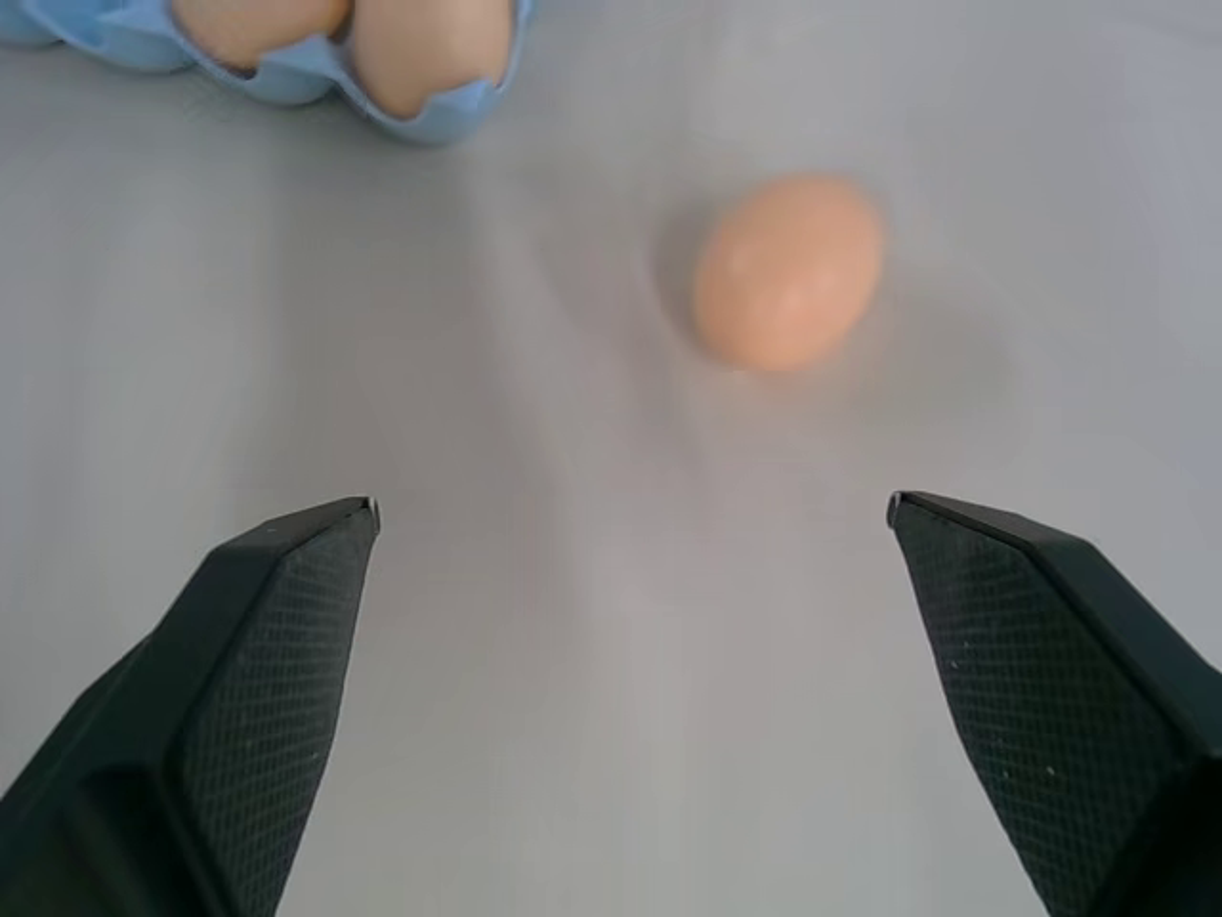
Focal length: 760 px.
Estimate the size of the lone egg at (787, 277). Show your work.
Physical size ~ 5.3 cm
Edge pixels: (787, 176), (787, 371)
Size in the image = 371 - 176 = 195 px
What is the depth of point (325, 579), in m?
0.084
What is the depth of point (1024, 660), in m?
0.073
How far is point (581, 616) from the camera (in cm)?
17.9
